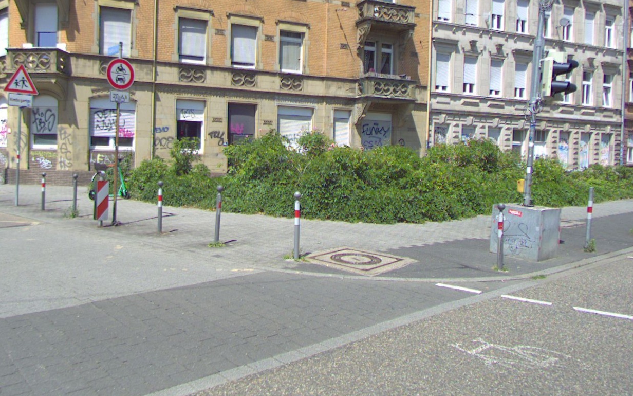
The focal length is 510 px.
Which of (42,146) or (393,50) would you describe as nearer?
(42,146)

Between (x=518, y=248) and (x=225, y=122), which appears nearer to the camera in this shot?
(x=518, y=248)

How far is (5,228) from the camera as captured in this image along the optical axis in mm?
8997

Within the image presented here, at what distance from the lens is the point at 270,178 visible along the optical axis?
41.3 ft

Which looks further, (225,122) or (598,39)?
(598,39)

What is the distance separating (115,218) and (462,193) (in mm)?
8432

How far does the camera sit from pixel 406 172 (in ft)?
43.2

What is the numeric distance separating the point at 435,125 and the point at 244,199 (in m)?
16.9

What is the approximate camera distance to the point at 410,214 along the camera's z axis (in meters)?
11.4

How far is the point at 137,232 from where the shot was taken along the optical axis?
8.93 metres

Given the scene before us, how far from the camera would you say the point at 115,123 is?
19179 millimetres

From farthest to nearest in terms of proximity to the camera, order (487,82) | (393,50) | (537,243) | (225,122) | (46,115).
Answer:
(487,82) → (393,50) → (225,122) → (46,115) → (537,243)

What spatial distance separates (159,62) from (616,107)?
92.0ft

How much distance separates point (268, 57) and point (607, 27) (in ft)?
73.9

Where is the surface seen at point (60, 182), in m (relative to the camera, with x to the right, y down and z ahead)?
(-9.68, -0.51, 18.37)

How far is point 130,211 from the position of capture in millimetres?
11649

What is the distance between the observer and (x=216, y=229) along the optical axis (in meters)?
9.39

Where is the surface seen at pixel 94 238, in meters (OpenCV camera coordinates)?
(-3.70, 0.66, 8.24)

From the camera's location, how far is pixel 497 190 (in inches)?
603

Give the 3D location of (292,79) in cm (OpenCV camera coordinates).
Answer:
(-110, -510, 2269)

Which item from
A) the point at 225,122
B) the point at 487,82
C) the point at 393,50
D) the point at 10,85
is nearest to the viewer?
the point at 10,85

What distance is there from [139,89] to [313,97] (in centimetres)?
785

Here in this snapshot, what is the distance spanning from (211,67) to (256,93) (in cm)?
229
